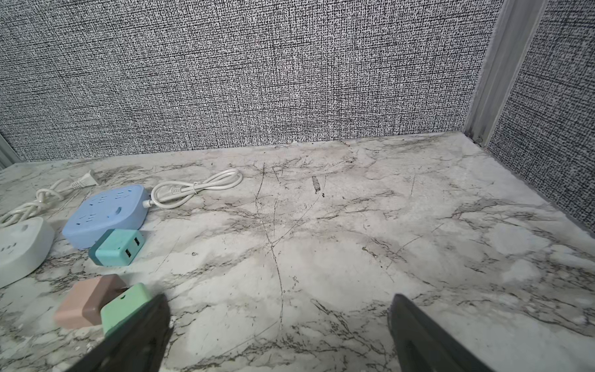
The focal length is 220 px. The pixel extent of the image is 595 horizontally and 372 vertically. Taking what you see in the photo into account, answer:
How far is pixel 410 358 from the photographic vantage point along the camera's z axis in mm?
88

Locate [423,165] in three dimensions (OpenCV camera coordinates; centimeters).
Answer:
(20.9, -3.3, 38.9)

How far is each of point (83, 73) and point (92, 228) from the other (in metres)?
0.405

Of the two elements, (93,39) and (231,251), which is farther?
(93,39)

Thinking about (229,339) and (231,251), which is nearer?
(229,339)

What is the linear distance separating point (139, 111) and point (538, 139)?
79.4cm

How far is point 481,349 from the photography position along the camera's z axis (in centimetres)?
19.1

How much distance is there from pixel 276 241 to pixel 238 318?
0.308 ft

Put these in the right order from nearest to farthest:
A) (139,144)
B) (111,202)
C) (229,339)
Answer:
(229,339) → (111,202) → (139,144)

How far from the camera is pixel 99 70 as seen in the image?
0.466m

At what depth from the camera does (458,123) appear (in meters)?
0.507

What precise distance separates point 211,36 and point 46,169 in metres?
0.515

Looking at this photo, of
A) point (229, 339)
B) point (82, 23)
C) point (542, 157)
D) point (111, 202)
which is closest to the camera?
point (229, 339)

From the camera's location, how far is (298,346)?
197 millimetres

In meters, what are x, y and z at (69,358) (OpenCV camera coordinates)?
(-0.214, 0.151, 0.196)

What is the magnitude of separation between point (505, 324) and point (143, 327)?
0.880 ft

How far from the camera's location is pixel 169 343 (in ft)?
0.663

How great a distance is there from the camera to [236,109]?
506 mm

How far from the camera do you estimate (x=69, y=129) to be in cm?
54.1

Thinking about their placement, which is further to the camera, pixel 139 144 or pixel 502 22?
pixel 139 144

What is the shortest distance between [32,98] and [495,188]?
972 millimetres

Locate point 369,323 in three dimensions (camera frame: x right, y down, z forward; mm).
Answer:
(63, 115, 208)

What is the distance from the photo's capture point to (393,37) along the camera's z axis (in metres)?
0.426
